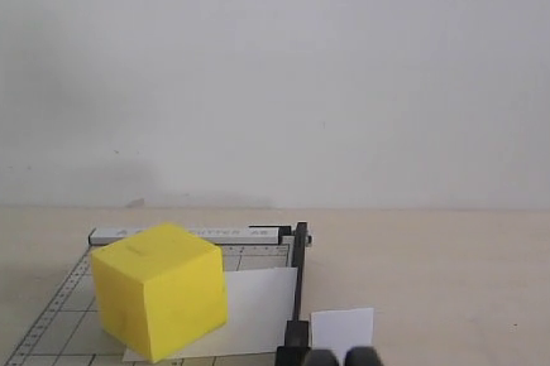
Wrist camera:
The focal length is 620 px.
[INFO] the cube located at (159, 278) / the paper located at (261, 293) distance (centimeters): 11
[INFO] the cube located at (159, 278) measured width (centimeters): 9
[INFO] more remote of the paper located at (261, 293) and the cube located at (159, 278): paper
